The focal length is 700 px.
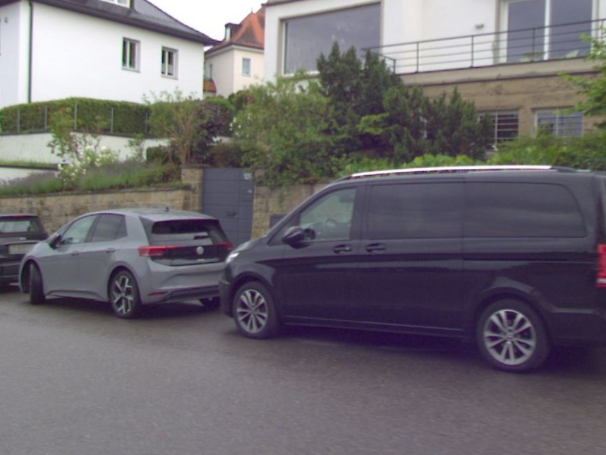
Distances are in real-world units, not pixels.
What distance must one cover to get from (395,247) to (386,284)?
0.38m

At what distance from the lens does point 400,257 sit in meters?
7.09

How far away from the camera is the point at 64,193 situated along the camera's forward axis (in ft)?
63.7

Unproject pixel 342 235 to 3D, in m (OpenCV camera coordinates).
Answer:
(0.44, 0.09, 7.57)

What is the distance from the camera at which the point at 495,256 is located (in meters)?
6.44

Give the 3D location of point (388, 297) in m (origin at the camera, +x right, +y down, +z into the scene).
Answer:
(0.85, 0.66, 6.88)

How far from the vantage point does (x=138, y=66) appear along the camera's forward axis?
3761 cm

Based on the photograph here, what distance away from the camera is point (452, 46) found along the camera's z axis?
18251 mm

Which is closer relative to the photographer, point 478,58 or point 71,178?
point 478,58

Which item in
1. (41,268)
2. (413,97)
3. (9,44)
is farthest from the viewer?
(9,44)

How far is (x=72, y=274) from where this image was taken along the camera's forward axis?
1113cm

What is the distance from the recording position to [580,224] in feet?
19.8

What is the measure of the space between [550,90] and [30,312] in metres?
10.4

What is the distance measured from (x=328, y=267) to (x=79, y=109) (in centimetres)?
2015

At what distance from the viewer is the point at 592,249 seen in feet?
19.4

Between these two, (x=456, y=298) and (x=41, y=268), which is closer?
(x=456, y=298)

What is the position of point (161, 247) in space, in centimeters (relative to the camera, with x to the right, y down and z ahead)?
(-196, 27, 1005)

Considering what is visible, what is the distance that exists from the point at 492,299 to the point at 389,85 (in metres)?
9.08

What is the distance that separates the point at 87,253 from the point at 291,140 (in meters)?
4.67

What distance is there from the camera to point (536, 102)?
1414 cm

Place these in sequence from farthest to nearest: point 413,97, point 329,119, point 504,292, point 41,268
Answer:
point 329,119
point 413,97
point 41,268
point 504,292

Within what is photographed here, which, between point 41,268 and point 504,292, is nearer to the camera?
point 504,292

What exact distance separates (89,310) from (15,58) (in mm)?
25420
